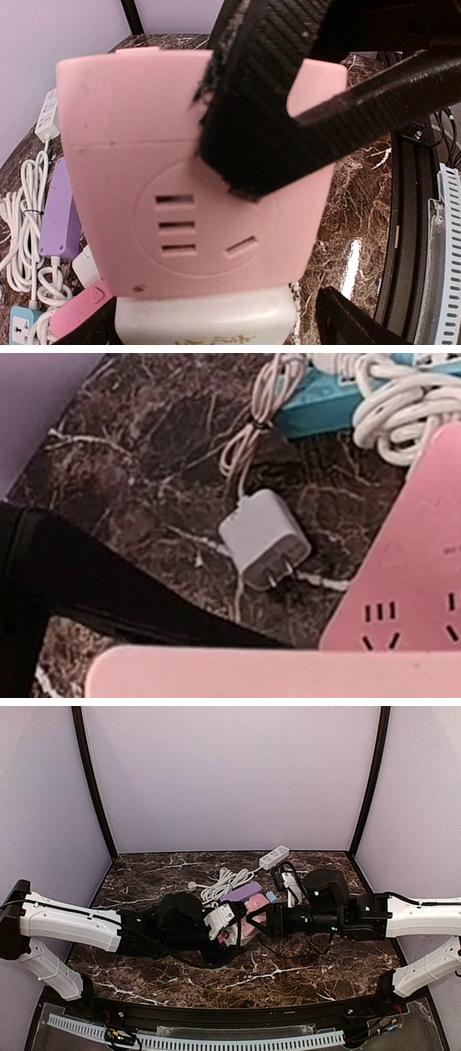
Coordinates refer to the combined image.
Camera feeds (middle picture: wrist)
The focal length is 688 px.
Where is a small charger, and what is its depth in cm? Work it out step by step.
Position in the image: (265, 536)
Edge pixels: (239, 501), (285, 577)
Size in pixels = √((285 − 239)² + (577 − 501)²) = 89 px
Actual size ≈ 5.3 cm
Depth = focal length × actual size ÷ size in pixels = 688 × 5.3 ÷ 89 = 41.0 cm
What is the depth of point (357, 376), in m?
0.364
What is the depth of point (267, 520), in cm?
39.3
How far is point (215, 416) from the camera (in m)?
0.511
